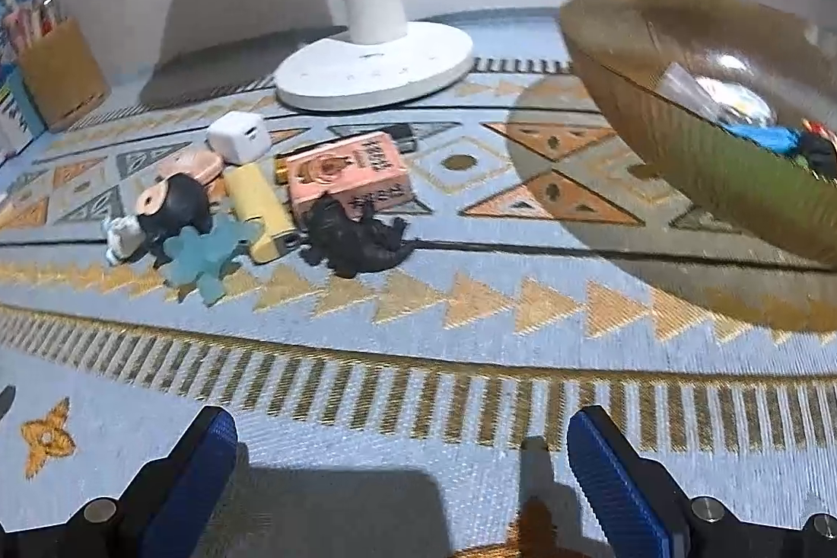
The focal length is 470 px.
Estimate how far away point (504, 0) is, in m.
0.36
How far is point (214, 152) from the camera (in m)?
0.28
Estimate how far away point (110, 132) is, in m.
0.39
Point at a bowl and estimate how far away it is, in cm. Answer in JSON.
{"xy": [767, 172], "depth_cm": 11.0}
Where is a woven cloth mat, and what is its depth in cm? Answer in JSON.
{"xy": [546, 355], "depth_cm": 15.7}
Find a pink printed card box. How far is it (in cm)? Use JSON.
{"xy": [352, 172], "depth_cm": 21.6}
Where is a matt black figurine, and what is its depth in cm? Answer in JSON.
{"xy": [356, 237], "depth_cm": 19.0}
